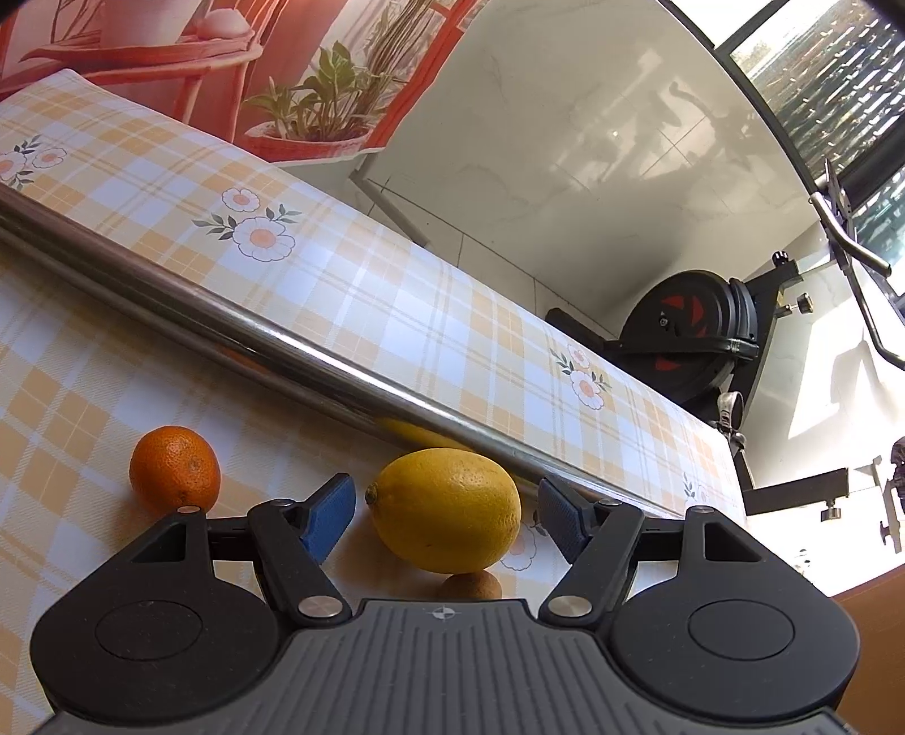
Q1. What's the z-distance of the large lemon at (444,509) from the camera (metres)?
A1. 0.153

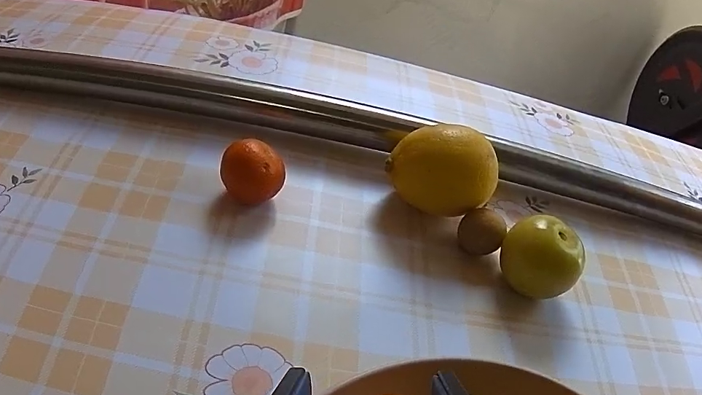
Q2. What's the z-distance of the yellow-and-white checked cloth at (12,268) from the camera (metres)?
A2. 0.221

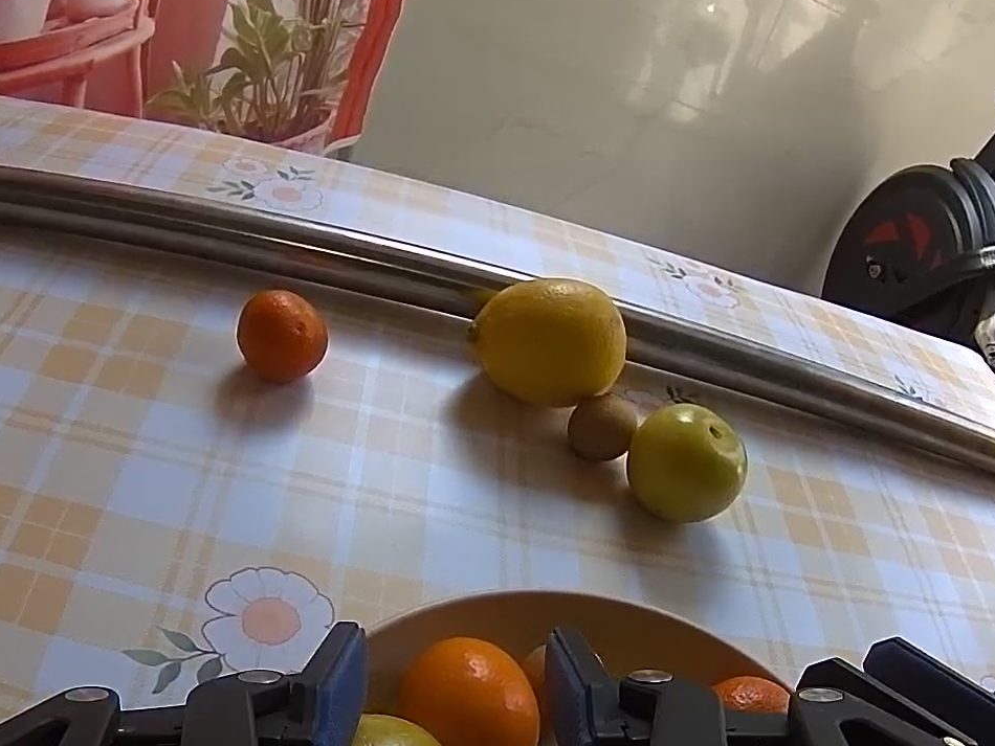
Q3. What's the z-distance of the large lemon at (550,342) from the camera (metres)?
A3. 0.305

